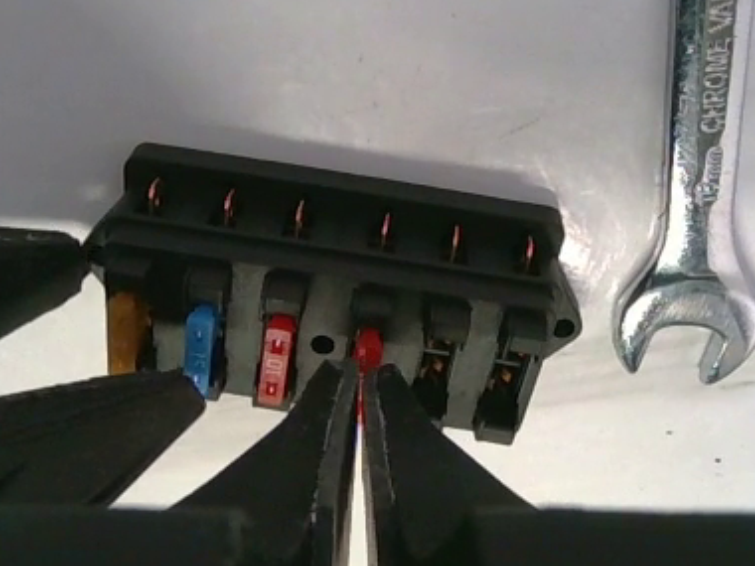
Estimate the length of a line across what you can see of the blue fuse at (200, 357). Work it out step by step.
Physical span: about 1.8 cm
Opposite edges: (199, 389), (204, 304)
Apparent span = sqrt((204 - 199)^2 + (389 - 304)^2) = 85 px
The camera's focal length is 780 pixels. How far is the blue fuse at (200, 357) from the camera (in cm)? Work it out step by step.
Depth = focal length * physical span / apparent span = 780 * 1.8 / 85 = 16.5 cm
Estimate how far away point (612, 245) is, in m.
0.176
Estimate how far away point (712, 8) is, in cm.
14.4
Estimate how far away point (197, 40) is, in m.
0.156
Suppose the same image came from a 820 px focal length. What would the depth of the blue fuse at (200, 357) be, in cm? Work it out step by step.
Depth = focal length * physical span / apparent span = 820 * 1.8 / 85 = 17.4 cm
